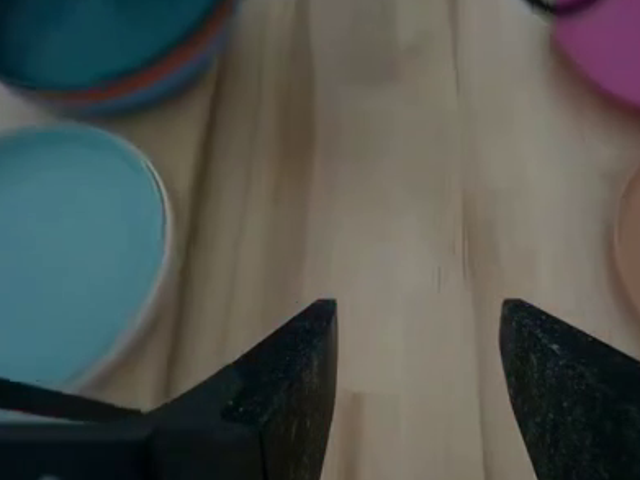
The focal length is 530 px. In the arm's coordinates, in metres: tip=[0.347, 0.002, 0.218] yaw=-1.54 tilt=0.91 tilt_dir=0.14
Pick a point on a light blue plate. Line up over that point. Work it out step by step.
Light blue plate: at (10, 256)
Spot straight below the gripper: (456, 473)
Error right in the image: about -0.253 m
Error up in the image: about 0.112 m
Image right, in the arm's axes = (cos(yaw), sin(yaw)) = (cos(-1.54), sin(-1.54)) = (0.031, -1.000)
Image up, in the arm's axes = (-sin(yaw), cos(yaw)) = (1.000, 0.031)
Move = error right * image right + error up * image up = -0.253 * (0.031, -1.000) + 0.112 * (1.000, 0.031) = (0.104, 0.256) m
New position = tip + move = (0.347, 0.002) + (0.104, 0.256) = (0.451, 0.258) m
Distance to move = sqrt(0.104^2 + 0.256^2) = 0.276 m
Lined up already (within 0.02 m)? 0.276 >= 0.02, so no
